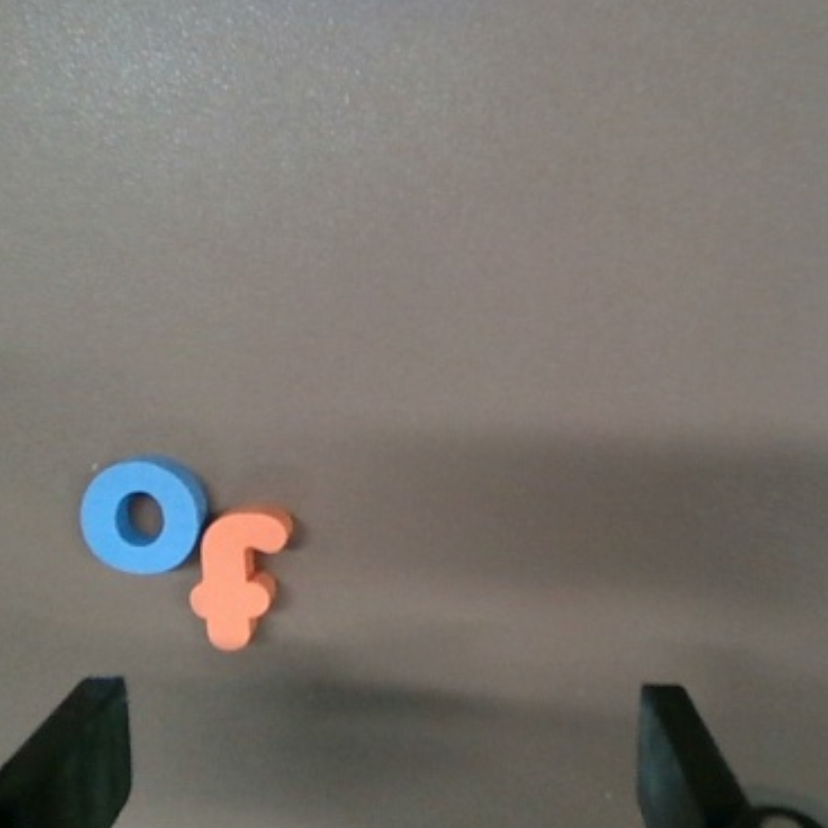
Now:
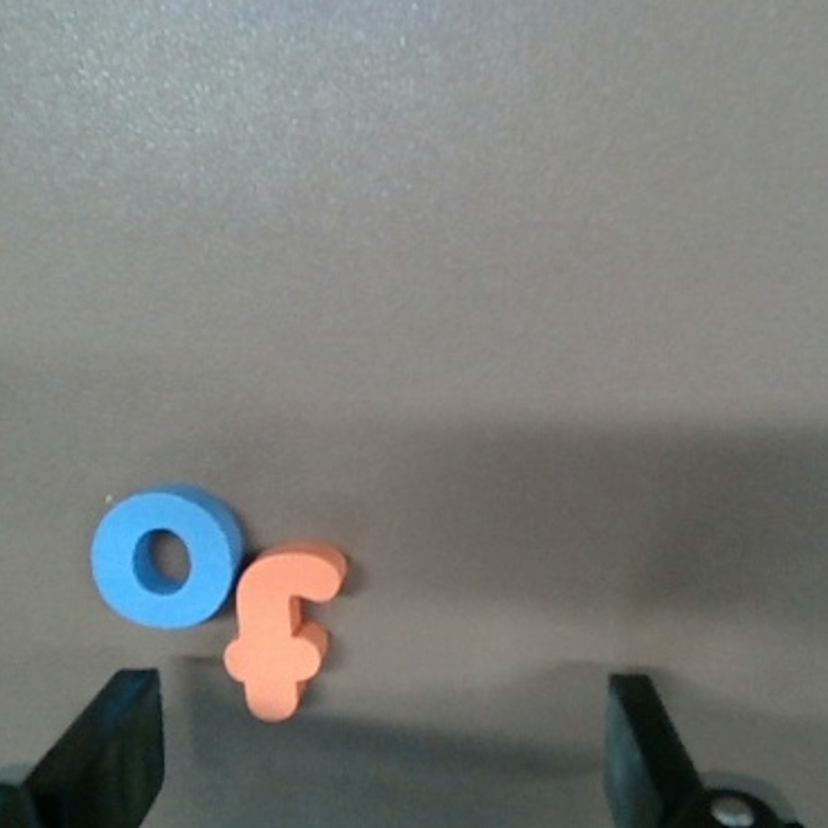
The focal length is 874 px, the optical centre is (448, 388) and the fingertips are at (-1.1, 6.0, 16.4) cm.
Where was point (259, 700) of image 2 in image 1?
[218, 634]
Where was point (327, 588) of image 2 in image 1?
[276, 542]
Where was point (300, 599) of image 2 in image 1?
[253, 551]
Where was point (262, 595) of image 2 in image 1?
[222, 547]
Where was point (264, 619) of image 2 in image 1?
[223, 567]
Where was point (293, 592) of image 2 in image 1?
[248, 545]
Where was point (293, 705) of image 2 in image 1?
[246, 637]
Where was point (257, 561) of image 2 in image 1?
[219, 519]
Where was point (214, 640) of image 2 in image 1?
[182, 584]
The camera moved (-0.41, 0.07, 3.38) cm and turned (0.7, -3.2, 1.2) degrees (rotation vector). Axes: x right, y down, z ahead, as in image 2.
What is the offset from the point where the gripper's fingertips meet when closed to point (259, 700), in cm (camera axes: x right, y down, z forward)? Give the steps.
Same point in image 1: (218, 634)
Lens distortion: small
With the camera's turn undone = (218, 634) rotated by (-0.7, 3.2, -1.2) degrees = (274, 647)
Disparity in y = 647 - 700 = -53 px
Pixels from centre = 647 - 388 = 259 px
Depth = (focal length * move down - pixels from centre * move ahead) / disparity = (874 * 0.07 - 259 * 3.38) / (-53) = (61.18 - 875.42) / (-53) = -814.24 / (-53) = 15.4 cm
Right of the camera = (x - centre x) * depth / focal length = (259 - 448) * 15.4 / 874 = -3.3 cm
Down from the camera = (y - centre y) * depth / focal length = (700 - 388) * 15.4 / 874 = 5.5 cm
From the fingertips = (right, down, depth) - fingertips = (-3.3, 5.5, 15.4) - (-1.1, 6.0, 16.4) = (-2.2, -0.5, -1.0) cm
Between the fingers? maybe
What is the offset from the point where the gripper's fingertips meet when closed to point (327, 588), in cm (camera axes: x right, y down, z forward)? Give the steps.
Same point in image 1: (276, 542)
Lens distortion: small
With the camera's turn undone = (276, 542) rotated by (-0.7, 3.2, -1.2) degrees = (329, 555)
Disparity in y = 555 - 588 = -33 px
Pixels from centre = 555 - 388 = 167 px
Depth = (focal length * move down - pixels from centre * move ahead) / disparity = (874 * 0.07 - 167 * 3.38) / (-33) = (61.18 - 564.46) / (-33) = -503.28 / (-33) = 15.3 cm
Right of the camera = (x - centre x) * depth / focal length = (327 - 448) * 15.3 / 874 = -2.1 cm
Down from the camera = (y - centre y) * depth / focal length = (588 - 388) * 15.3 / 874 = 3.5 cm
From the fingertips = (right, down, depth) - fingertips = (-2.1, 3.5, 15.3) - (-1.1, 6.0, 16.4) = (-1.0, -2.5, -1.1) cm
Between the fingers? no
